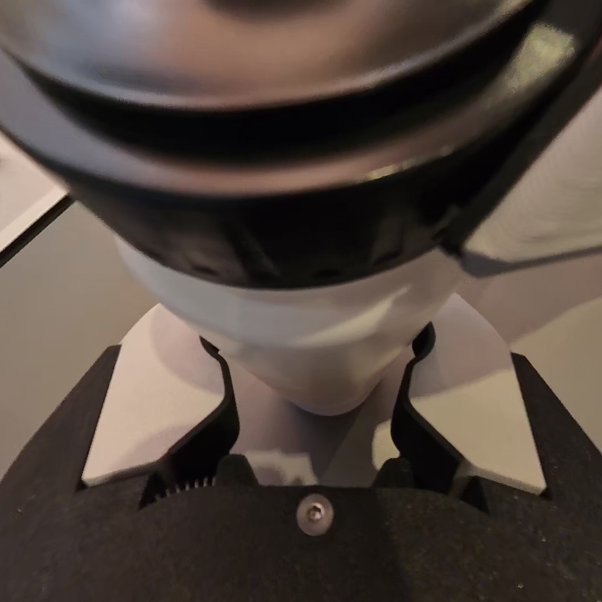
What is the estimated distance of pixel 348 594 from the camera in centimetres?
4.2

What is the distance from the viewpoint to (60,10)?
0.030 m

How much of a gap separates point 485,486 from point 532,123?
59 millimetres

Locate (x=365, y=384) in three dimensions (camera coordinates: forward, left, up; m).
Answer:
(0.103, -0.022, -0.028)

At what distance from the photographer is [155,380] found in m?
0.079

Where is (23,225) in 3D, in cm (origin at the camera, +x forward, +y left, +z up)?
(29.9, 25.0, 6.9)

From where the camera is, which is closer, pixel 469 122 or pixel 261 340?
pixel 469 122

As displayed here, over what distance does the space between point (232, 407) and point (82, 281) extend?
0.261m

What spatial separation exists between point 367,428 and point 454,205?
19.3 cm

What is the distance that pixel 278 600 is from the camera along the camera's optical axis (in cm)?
4.2

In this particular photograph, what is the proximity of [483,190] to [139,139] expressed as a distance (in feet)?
0.122

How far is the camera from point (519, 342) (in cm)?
21.6

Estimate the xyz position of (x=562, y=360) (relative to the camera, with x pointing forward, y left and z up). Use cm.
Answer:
(20.8, -18.2, -4.1)

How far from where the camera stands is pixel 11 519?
0.055 m

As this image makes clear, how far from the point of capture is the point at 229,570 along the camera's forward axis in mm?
45

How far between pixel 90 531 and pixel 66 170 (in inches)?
2.17

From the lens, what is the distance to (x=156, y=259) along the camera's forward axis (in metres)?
0.050

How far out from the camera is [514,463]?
5.9 cm

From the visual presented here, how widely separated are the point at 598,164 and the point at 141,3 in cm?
4.3
